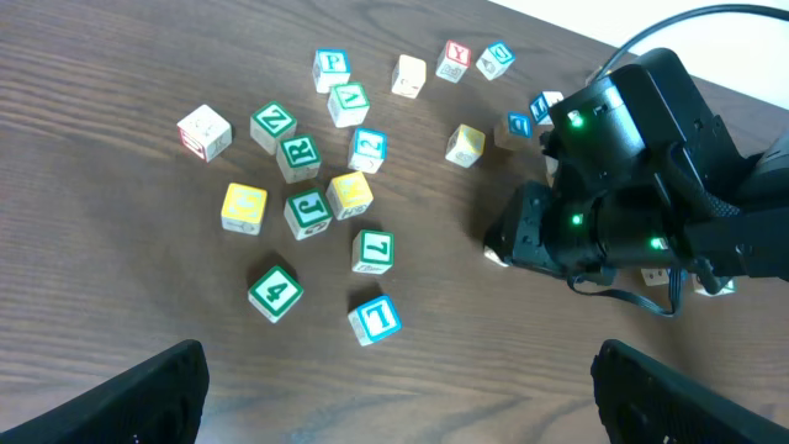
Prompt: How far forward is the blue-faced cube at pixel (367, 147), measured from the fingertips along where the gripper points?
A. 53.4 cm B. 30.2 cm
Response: B.

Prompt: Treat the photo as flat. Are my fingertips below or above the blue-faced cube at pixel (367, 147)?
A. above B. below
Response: B.

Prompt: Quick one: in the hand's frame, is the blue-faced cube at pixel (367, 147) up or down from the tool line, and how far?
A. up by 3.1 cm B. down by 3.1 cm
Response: B.

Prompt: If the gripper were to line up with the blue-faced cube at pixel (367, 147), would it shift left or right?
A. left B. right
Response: A.

